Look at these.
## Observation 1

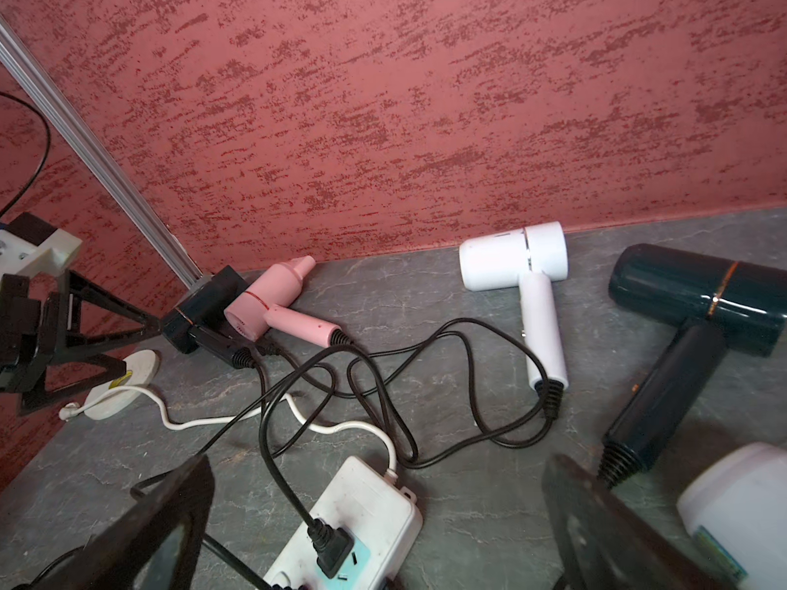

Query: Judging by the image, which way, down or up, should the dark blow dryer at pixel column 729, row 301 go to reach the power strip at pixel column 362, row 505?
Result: Down
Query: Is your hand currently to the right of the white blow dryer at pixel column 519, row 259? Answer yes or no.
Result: No
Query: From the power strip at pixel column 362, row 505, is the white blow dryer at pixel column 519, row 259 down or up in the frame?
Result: Up
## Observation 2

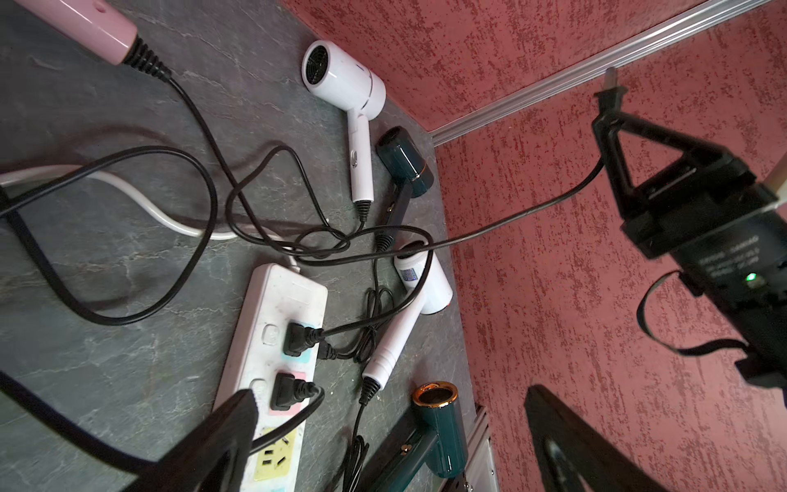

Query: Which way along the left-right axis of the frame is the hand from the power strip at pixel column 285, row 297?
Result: Right
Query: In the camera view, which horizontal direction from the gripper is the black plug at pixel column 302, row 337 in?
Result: Left
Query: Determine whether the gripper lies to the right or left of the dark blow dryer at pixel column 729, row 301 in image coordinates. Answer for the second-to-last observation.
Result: Left
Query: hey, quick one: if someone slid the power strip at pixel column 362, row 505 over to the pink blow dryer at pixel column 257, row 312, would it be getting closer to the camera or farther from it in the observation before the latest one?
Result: Farther
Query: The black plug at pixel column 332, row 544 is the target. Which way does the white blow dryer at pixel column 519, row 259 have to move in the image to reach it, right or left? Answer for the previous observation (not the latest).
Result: Left
